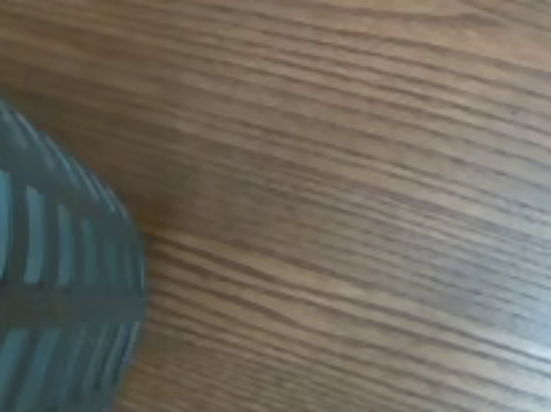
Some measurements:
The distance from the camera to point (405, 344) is 13.5 inches.
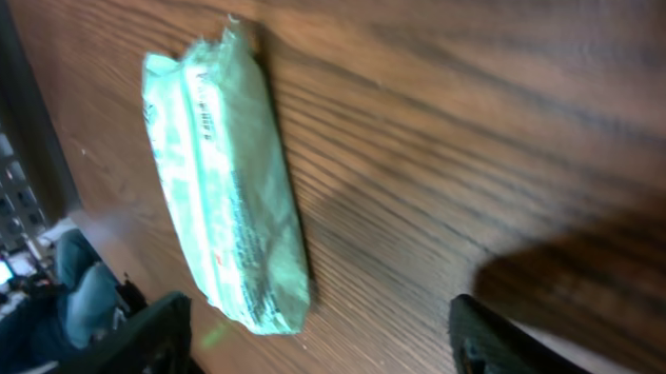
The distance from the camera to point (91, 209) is 17.4 inches.
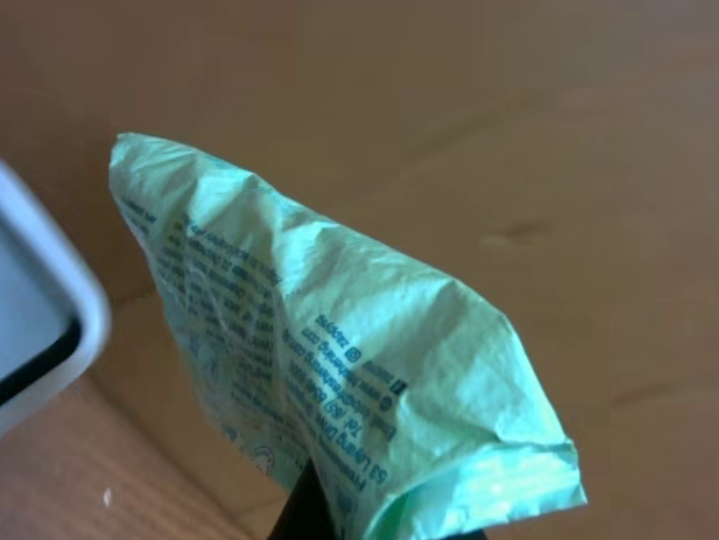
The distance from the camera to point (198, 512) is 11.8 inches.
